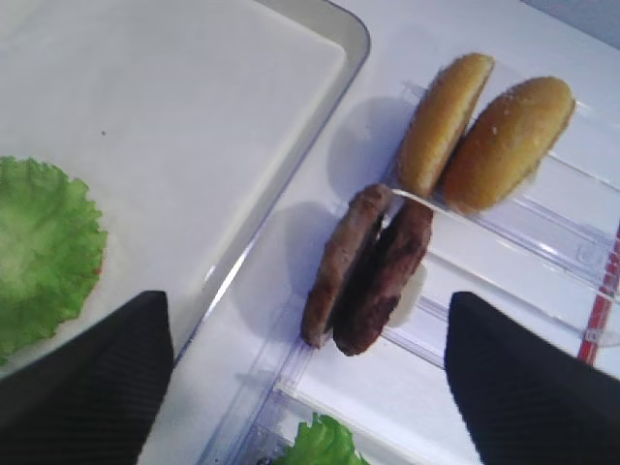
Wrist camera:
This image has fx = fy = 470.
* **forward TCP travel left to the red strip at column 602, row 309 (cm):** 16.6
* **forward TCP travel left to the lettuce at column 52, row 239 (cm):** 14.1
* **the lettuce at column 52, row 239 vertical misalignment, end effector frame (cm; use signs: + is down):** 4.2
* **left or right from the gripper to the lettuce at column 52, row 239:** left
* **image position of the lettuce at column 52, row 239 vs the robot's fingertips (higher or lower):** higher
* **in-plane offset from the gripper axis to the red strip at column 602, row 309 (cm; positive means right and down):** 19.3, 10.5
